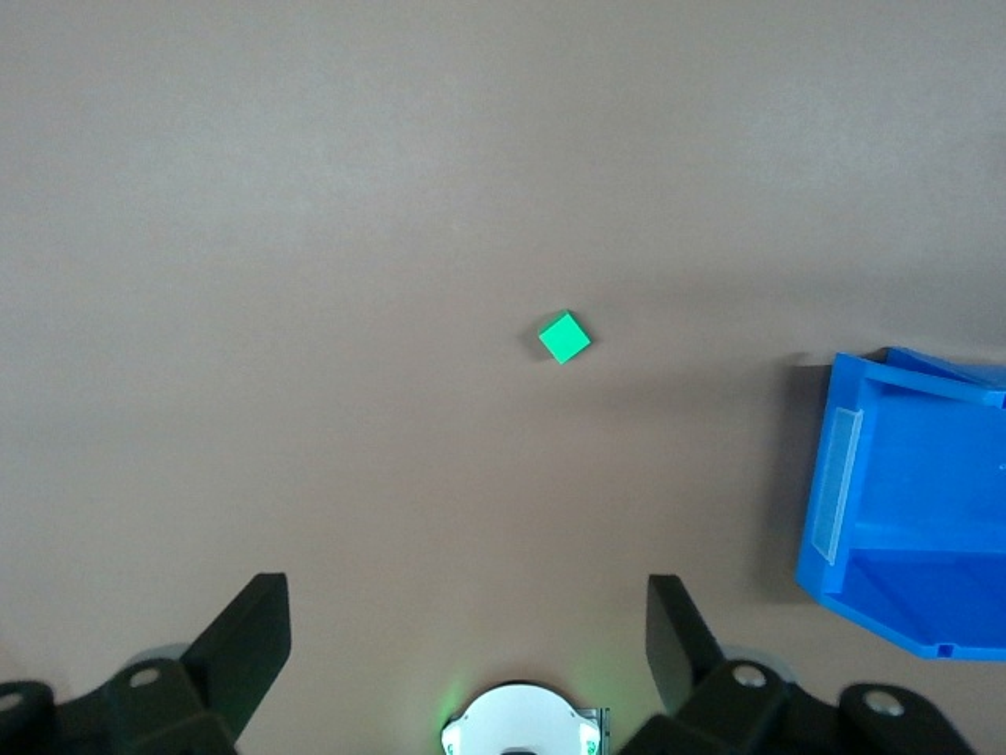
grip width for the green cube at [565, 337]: 4.1 cm
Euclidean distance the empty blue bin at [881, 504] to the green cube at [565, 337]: 38.1 cm
